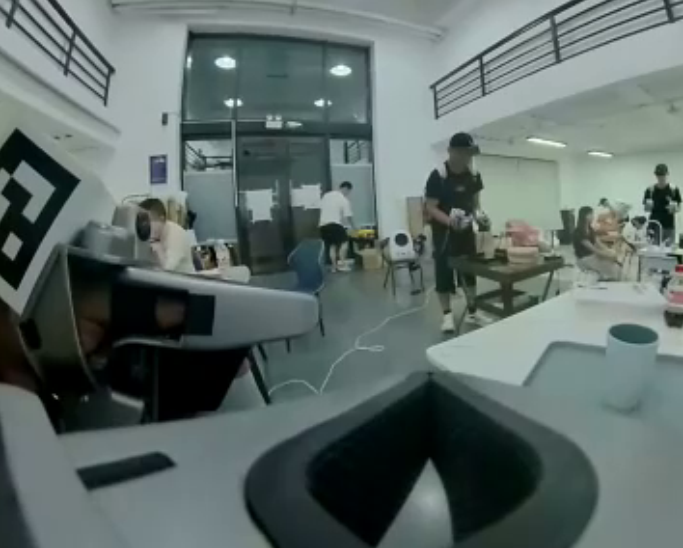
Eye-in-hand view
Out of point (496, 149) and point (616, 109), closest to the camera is point (616, 109).
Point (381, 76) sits 5.05 metres from the camera.
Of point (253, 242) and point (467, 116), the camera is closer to point (467, 116).
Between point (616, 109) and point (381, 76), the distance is 4.34 metres.
